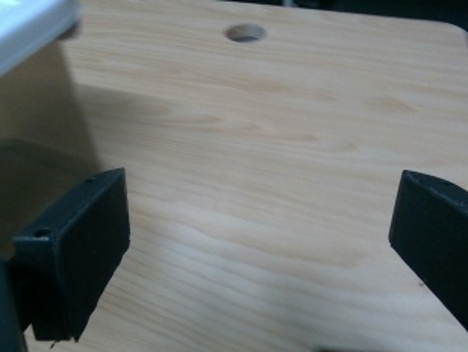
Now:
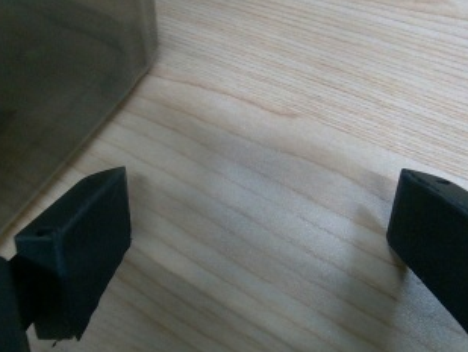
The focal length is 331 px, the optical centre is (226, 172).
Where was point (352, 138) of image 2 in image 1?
[199, 207]
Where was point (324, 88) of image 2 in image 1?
[188, 183]
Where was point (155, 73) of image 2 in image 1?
hidden
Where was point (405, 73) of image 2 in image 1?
[231, 170]
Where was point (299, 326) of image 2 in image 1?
[163, 298]
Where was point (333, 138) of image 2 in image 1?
[190, 209]
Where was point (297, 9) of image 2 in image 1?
[178, 141]
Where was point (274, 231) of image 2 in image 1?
[156, 257]
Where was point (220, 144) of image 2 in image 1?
[132, 219]
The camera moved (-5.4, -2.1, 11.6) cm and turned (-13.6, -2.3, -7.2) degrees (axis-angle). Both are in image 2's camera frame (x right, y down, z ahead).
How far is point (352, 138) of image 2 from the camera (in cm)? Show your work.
Match in image 1: (199, 207)
Lens distortion: small
With the camera's turn undone = (199, 207) rotated by (13.6, 2.3, 7.2) degrees = (213, 125)
Disparity in x = 213 − 352 = -139 px
Pixels from centre = 213 − 226 = -13 px
Depth = (focal length × move right − pixels from centre × move ahead) / disparity = (331 × (-5.4) − (-13) × 11.6) / (-139) = (-1787.4 − (-150.8)) / (-139) = -1636.6 / (-139) = 11.8 cm
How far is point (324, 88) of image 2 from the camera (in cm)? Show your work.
Match in image 1: (188, 183)
Lens distortion: small
With the camera's turn undone = (188, 183) rotated by (13.6, 2.3, 7.2) degrees = (205, 100)
Disparity in x = 205 − 324 = -119 px
Pixels from centre = 205 − 226 = -21 px
Depth = (focal length × move right − pixels from centre × move ahead) / disparity = (331 × (-5.4) − (-21) × 11.6) / (-119) = (-1787.4 − (-243.6)) / (-119) = -1543.8 / (-119) = 13.0 cm
